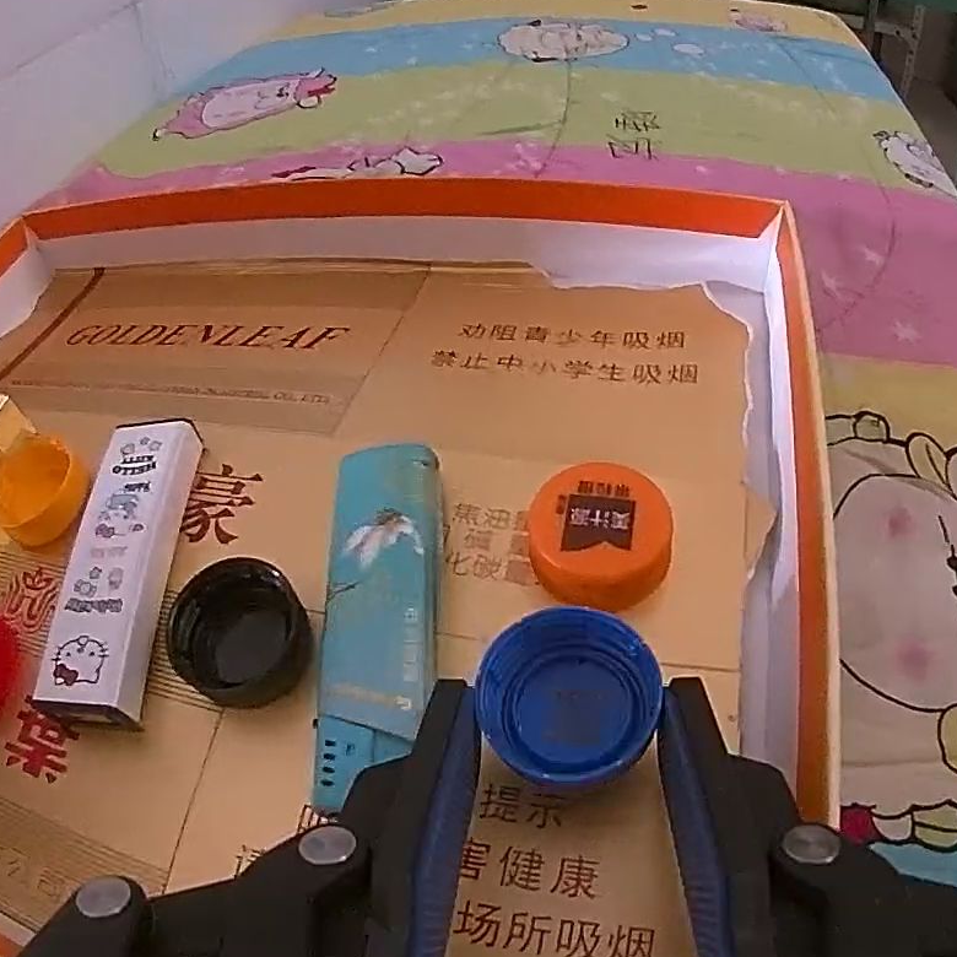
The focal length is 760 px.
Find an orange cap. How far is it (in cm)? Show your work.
Location: (596, 520)
Edge pixels: (528, 536), (672, 536)
Span in the image = 672 - 528 = 144 px
True span ≈ 2.9 cm
Distance from the camera = focal length * true span / span in the image = 760 * 2.9 / 144 = 15.3 cm
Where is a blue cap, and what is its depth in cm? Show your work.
Location: (569, 687)
Edge pixels: (495, 752), (643, 640)
Span in the image = sqrt((643 - 495)^2 + (752 - 640)^2) = 186 px
True span ≈ 3.1 cm
Distance from the camera = focal length * true span / span in the image = 760 * 3.1 / 186 = 12.7 cm
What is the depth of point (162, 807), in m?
0.126
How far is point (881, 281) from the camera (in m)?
0.238
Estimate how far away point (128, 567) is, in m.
0.145
